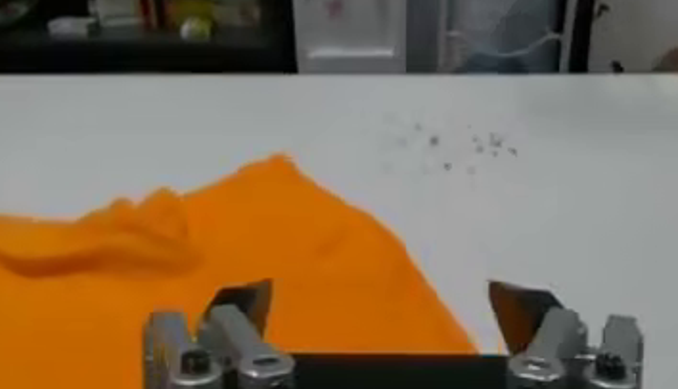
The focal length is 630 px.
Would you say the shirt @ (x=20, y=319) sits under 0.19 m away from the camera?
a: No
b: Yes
a
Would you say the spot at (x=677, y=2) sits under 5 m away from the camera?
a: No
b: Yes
b
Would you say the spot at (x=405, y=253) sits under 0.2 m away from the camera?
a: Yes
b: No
b
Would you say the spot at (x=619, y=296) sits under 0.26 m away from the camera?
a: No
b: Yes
a
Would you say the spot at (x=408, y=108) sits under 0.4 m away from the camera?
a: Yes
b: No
b
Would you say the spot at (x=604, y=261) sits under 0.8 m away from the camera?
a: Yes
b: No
a
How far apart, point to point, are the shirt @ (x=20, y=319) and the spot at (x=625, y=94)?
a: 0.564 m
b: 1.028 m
a
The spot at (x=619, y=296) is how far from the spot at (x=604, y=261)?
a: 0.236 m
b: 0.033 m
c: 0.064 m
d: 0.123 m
b
